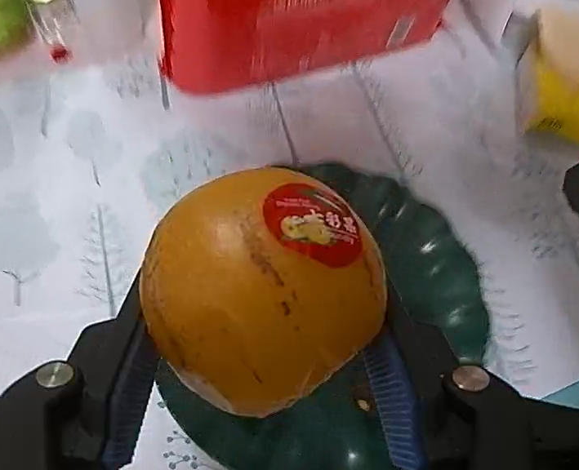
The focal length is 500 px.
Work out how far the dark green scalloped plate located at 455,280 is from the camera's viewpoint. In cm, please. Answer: 36.4 cm
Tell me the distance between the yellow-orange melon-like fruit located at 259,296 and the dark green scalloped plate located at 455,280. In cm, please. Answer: 31.0 cm
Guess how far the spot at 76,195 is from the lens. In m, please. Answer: 0.388 m
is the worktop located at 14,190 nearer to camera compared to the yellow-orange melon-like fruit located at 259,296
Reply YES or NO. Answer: NO
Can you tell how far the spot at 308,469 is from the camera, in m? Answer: 0.304 m
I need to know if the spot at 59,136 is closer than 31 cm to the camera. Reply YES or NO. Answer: NO
